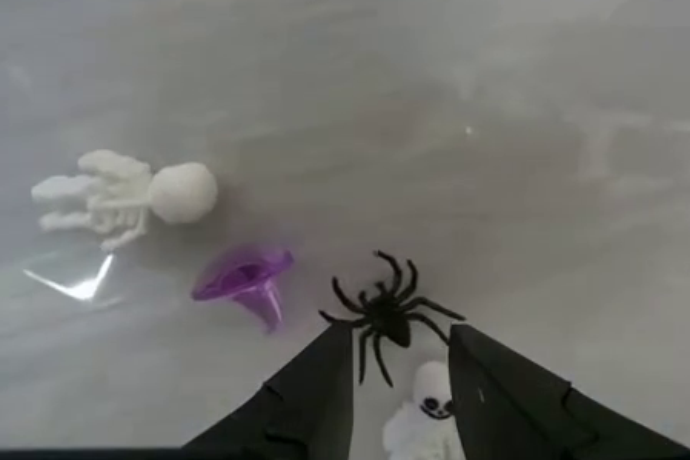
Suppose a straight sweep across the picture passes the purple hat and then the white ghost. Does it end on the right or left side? Right.
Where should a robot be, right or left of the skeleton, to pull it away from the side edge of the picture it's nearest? Right.
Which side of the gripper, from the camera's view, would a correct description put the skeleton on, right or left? Left.
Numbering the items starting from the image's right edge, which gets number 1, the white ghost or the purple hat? The white ghost.
